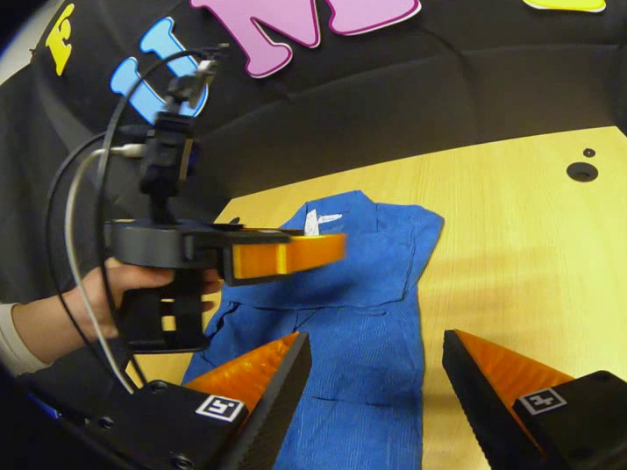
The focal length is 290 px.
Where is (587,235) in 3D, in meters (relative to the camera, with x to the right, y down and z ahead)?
(0.345, 0.008, 0.230)

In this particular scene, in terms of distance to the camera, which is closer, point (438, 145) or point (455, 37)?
point (455, 37)

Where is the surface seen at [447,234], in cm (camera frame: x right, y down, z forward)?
(19.4, 0.1, 37.6)

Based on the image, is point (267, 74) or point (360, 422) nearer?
point (360, 422)

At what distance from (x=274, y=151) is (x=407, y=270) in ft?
1.565

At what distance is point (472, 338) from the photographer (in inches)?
4.52

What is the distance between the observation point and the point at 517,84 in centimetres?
31.1

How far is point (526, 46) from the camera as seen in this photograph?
0.789 feet

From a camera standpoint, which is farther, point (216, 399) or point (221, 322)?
point (221, 322)

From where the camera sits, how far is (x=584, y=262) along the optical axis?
21.6cm

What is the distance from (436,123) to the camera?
0.455m

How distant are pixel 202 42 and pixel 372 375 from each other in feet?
2.300

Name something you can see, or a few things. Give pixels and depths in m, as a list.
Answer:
- table (574,274): 0.217 m
- garment (366,352): 0.304 m

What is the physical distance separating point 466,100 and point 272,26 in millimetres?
377

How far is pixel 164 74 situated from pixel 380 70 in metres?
0.518

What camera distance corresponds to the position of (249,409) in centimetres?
7.9

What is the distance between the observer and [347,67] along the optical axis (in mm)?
401

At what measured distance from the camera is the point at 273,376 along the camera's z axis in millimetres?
104
